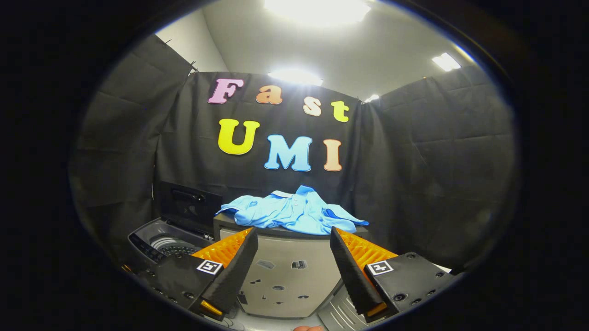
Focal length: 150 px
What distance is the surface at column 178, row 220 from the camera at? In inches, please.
The surface at column 178, row 220 lies at roughly 20.2 inches from the camera.
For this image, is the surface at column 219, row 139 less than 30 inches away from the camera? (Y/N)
N.
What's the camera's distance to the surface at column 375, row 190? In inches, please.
The depth of the surface at column 375, row 190 is 43.1 inches.
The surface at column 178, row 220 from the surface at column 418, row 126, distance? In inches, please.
The vector from the surface at column 178, row 220 to the surface at column 418, row 126 has a length of 66.9 inches.
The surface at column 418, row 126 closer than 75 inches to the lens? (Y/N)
Y.
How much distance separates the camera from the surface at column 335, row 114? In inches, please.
Relative to the camera, the surface at column 335, row 114 sits at a depth of 50.0 inches.
